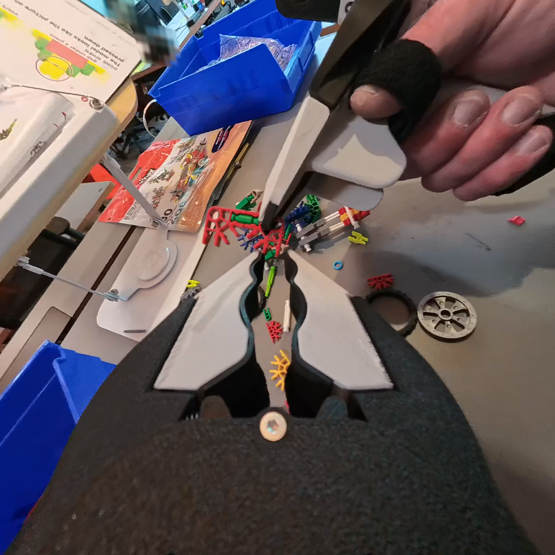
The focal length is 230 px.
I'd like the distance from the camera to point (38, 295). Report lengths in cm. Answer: About 109.9 centimetres
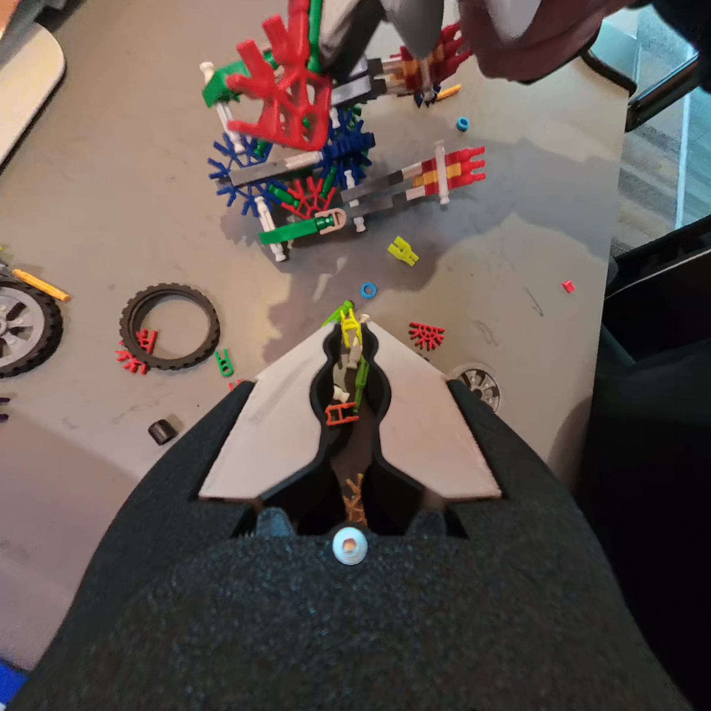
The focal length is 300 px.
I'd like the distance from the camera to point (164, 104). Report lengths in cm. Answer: About 17.9 centimetres
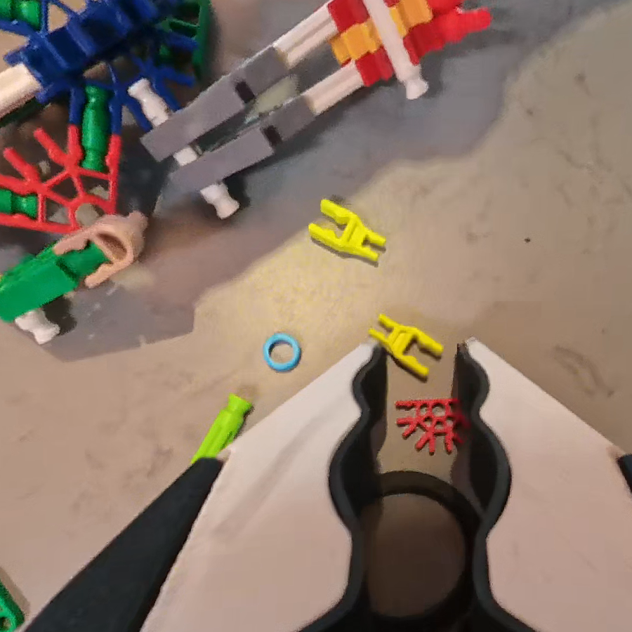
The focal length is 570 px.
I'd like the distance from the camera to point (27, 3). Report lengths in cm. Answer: About 13.8 centimetres
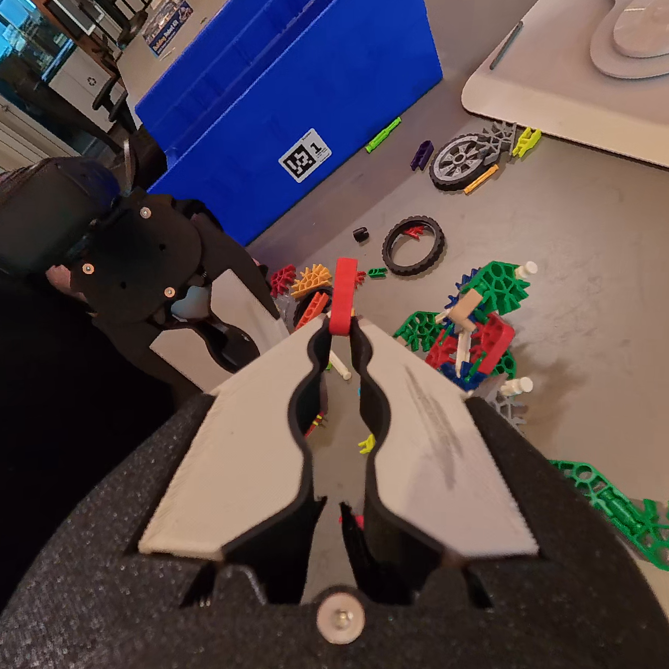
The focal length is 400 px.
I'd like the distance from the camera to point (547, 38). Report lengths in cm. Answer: About 29.9 centimetres
